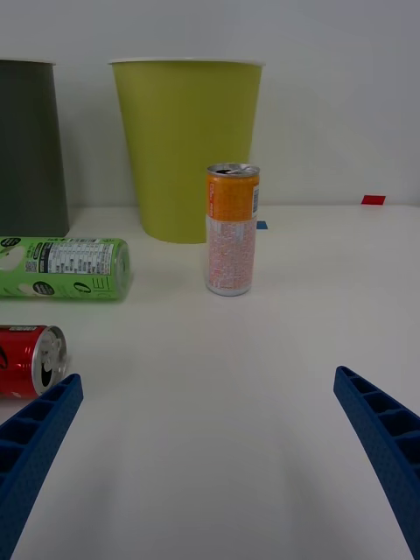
**If the orange-and-pink can at column 232, row 197 were pushed toward the right edge of the photo, would it get horizontally farther from the red can at column 26, row 362?**
yes

**Treating the picture as a map oriented with south at the top, which is further south: the orange-and-pink can at column 232, row 197 or the red can at column 26, row 362?**
the orange-and-pink can

**To widen the gap between the red can at column 26, row 362 and the orange-and-pink can at column 232, row 197, which way in the picture should the red can at column 26, row 362 be slid, left or right?**
left

